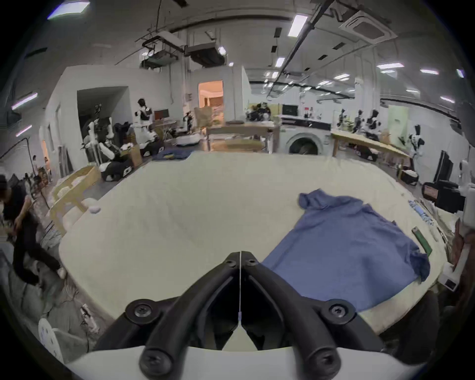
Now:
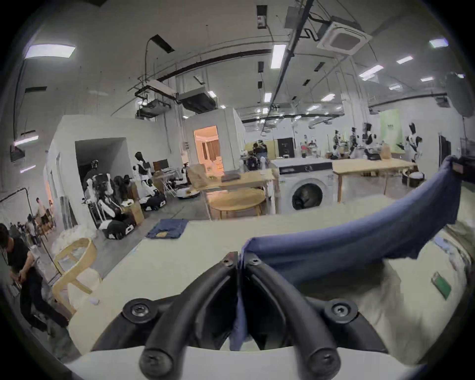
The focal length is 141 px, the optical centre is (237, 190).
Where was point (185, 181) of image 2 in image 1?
[185, 129]
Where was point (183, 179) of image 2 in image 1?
[184, 127]
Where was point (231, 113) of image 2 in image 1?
[239, 71]
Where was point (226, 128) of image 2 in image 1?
[232, 84]
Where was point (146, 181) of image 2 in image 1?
[147, 127]
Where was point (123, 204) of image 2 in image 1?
[122, 147]
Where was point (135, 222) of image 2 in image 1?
[133, 165]
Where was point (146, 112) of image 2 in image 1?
[152, 62]
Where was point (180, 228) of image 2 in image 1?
[186, 153]
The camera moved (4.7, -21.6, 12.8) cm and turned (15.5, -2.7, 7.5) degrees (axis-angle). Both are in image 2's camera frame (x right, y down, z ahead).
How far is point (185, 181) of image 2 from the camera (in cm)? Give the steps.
Match in image 1: (185, 129)
Lens distortion: too large to triangulate
Depth by eye ≈ 363.3 cm
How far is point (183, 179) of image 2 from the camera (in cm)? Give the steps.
Match in image 1: (184, 127)
Lens distortion: too large to triangulate
Depth by eye ≈ 364.1 cm
